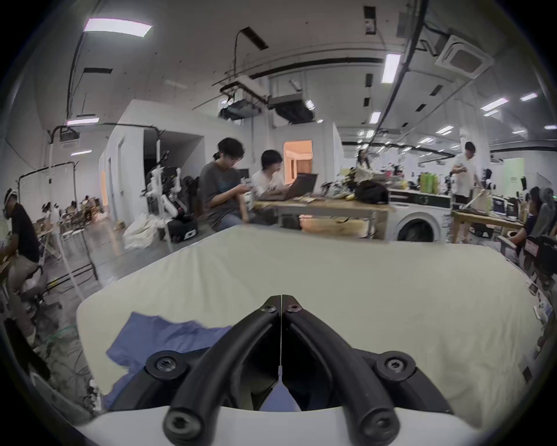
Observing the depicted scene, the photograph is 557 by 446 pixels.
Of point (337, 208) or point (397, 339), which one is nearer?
point (397, 339)

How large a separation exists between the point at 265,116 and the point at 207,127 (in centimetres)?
231.5

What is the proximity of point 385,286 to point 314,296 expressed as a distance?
24.5 cm

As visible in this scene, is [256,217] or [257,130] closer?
[256,217]

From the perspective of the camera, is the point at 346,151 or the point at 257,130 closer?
the point at 257,130

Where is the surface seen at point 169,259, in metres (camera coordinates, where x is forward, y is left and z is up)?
(0.613, 0.479, -0.158)

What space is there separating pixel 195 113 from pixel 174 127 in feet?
2.94

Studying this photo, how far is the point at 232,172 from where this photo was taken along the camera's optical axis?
150.7 cm

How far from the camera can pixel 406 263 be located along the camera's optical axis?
1.822 ft

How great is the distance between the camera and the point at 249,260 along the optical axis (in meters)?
0.65

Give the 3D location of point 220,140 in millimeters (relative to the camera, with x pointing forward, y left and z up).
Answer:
(4682, 1887, 2679)

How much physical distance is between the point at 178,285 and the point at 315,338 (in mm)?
538

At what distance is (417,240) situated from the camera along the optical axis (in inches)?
40.43

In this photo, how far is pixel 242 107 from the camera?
14.695ft

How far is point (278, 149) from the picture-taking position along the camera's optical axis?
6.02m

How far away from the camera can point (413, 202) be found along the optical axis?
3.142ft

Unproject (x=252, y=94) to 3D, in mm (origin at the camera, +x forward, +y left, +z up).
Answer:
(3890, 775, 3835)

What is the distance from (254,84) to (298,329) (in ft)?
15.39

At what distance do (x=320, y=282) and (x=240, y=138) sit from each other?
20.232 ft

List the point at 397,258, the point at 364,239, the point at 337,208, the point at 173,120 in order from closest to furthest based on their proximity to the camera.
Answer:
the point at 397,258 < the point at 364,239 < the point at 337,208 < the point at 173,120

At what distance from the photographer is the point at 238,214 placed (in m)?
1.45

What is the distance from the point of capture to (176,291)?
42.3 cm

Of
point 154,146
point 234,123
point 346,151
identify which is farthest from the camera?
point 346,151
